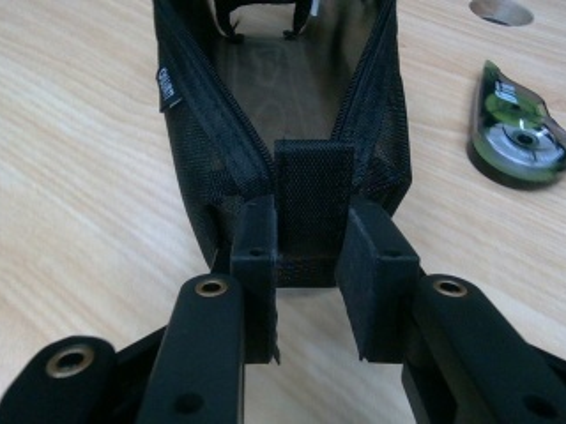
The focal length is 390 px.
To fit around the correction tape at 522,145, the fingers should spread 55 mm.
Measured from the camera, the correction tape at 522,145 is 192 mm away.
